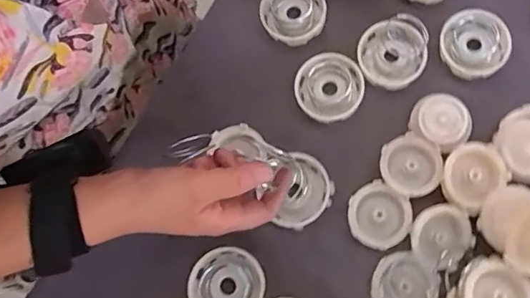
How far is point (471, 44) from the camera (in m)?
0.46
